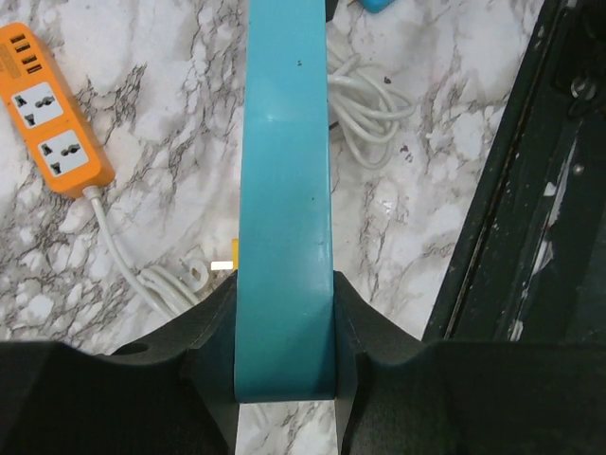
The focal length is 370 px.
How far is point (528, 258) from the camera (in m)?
0.415
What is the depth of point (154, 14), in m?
0.383
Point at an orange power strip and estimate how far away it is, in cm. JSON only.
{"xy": [66, 151], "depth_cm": 33.1}
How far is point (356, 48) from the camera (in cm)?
40.9
